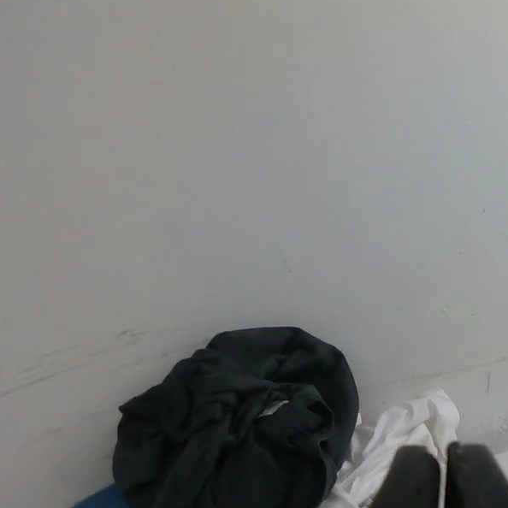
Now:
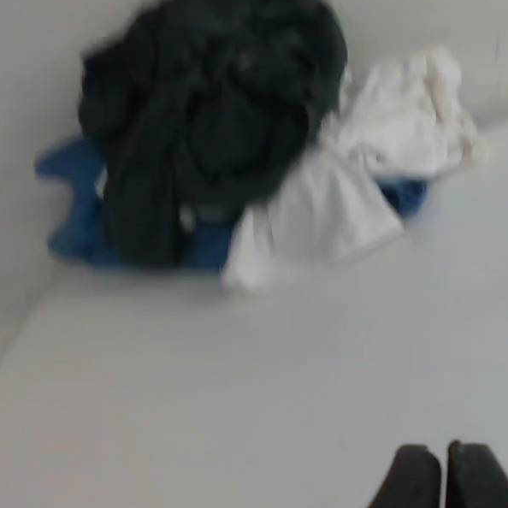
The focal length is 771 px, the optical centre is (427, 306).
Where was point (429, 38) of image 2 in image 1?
[429, 381]
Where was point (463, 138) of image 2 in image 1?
hidden
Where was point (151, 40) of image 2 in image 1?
[186, 401]
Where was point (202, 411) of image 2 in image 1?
out of view
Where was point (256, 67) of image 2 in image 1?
[279, 428]
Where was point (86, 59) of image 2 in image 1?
[125, 412]
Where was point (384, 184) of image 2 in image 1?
out of view
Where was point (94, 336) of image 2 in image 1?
out of view
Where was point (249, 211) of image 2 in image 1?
out of view
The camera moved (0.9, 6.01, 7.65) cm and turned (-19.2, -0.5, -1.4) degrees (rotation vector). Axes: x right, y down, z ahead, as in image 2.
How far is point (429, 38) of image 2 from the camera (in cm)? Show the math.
In image 1: (429, 381)
Lens distortion: small
Without the rotation = (429, 381) rotated by (19.2, 0.5, 1.4) degrees = (437, 119)
Parallax in y = 119 - 38 = 81 px
Pixels from centre = 119 - 306 = -187 px
Depth = (focal length * move down - pixels from centre * move ahead) / parallax = (771 * 6.01 - (-187) * 7.65) / 81 = (4633.71 - (-1430.55)) / 81 = 6064.26 / 81 = 74.9 cm
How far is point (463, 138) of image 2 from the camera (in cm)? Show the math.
In image 1: hidden, so can't triangulate
Depth by eye ~ 71.1 cm
